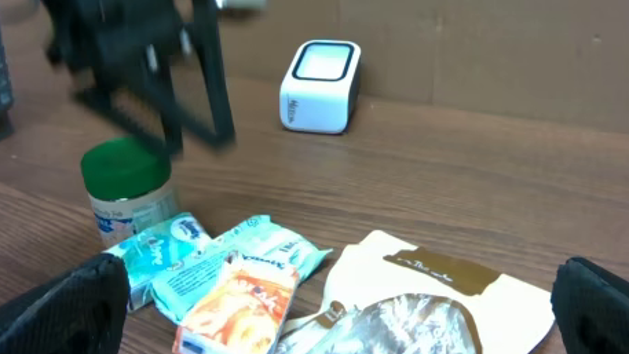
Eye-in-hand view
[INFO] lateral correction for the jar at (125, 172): left
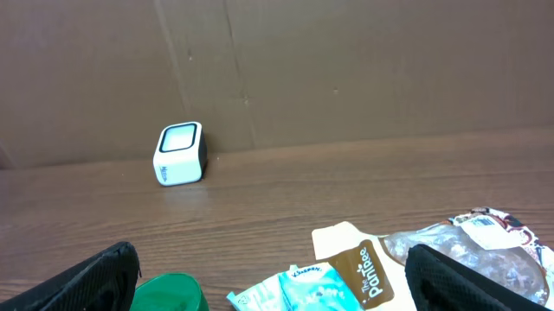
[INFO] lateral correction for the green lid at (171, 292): left
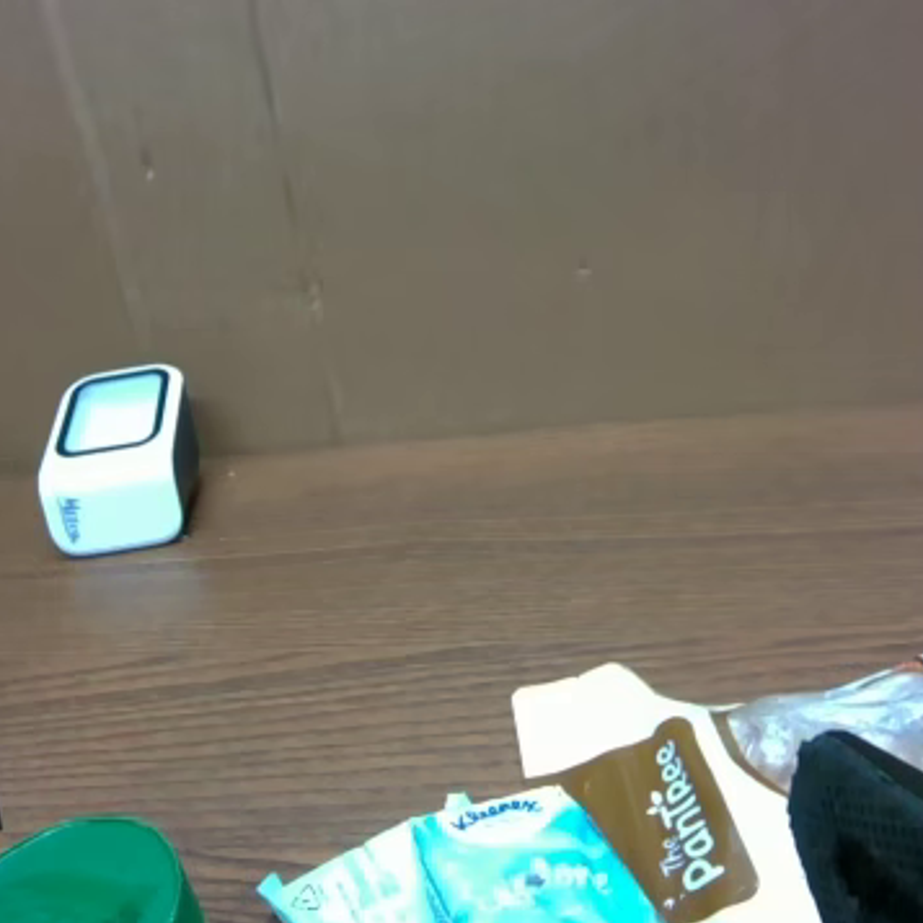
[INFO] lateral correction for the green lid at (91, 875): left
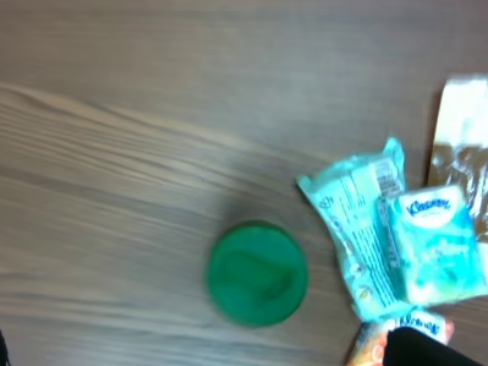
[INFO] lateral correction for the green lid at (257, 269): right
